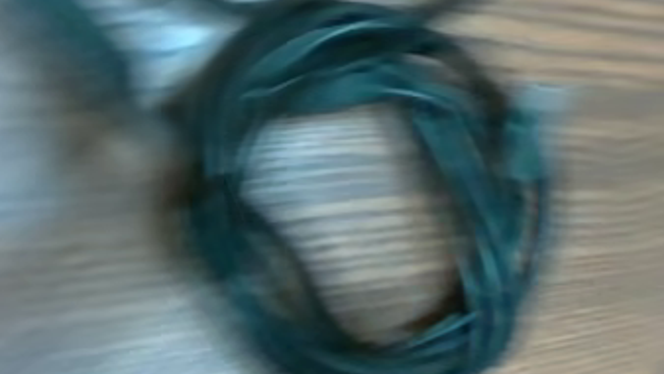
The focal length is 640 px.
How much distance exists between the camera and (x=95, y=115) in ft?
0.56

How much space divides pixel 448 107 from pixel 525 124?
0.03 meters

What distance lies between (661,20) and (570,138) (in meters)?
0.06

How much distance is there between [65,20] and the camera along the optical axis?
168 mm

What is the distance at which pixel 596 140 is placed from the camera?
217 millimetres

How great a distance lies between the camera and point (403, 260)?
19.8cm

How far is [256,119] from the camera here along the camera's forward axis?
183 millimetres

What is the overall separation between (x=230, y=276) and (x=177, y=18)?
7.1 centimetres

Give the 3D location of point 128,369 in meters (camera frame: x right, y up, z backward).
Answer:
(-0.053, -0.048, -0.177)

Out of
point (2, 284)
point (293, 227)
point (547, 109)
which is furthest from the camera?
point (547, 109)

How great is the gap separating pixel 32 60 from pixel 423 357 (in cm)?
13.7

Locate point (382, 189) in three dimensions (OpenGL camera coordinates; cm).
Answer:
(1.6, -0.1, -19.5)

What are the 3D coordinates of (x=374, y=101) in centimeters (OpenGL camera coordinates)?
(1.3, 2.6, -19.2)

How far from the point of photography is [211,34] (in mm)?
178

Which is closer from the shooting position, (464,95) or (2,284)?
(2,284)

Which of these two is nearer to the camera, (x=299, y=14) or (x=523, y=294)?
(x=299, y=14)

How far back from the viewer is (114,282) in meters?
0.17

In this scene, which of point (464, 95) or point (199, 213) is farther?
point (464, 95)

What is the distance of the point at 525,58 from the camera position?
207 millimetres

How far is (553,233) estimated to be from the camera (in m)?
0.21

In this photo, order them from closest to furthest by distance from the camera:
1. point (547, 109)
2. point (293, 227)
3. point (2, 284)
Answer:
point (2, 284) < point (293, 227) < point (547, 109)

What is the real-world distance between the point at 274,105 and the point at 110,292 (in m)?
0.07
